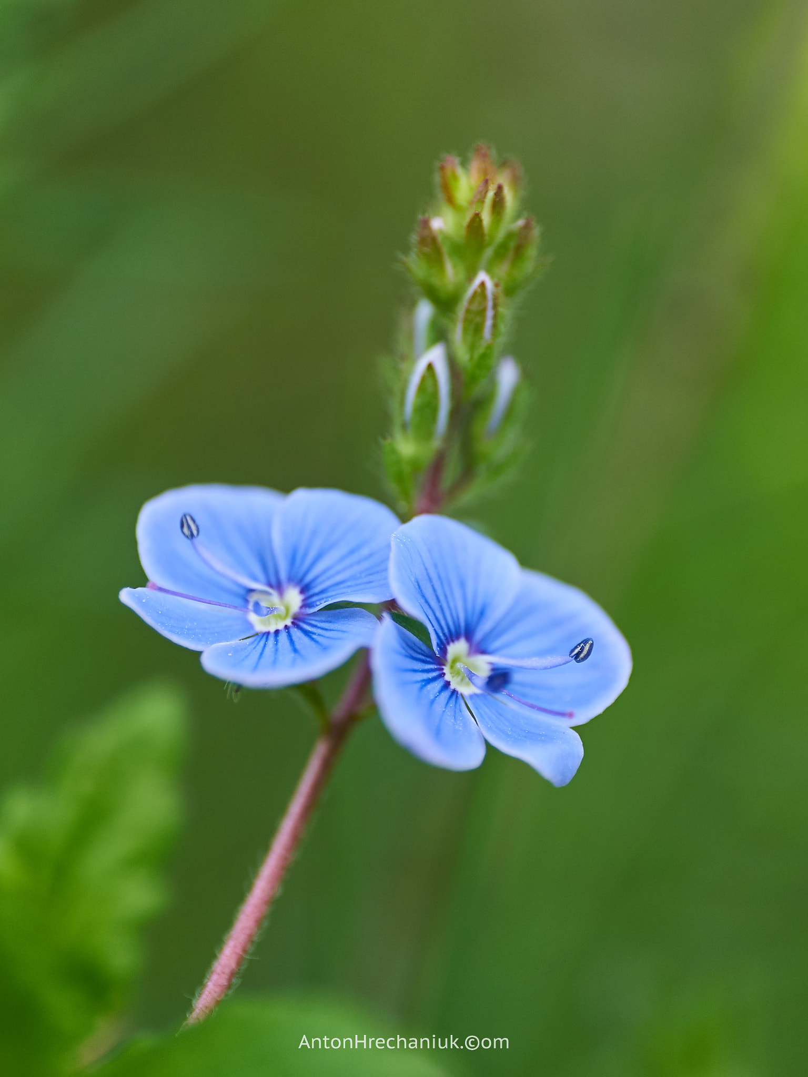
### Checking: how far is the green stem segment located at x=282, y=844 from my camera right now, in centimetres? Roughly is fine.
6 centimetres or so.

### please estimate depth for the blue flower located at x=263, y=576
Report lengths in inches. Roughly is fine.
It's 3 inches away.

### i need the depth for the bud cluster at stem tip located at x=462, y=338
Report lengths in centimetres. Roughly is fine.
The camera is 7 centimetres from the bud cluster at stem tip located at x=462, y=338.

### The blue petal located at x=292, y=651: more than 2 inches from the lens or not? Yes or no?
Yes

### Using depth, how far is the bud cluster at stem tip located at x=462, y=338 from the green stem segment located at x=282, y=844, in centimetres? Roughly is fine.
Estimated: 2 centimetres.

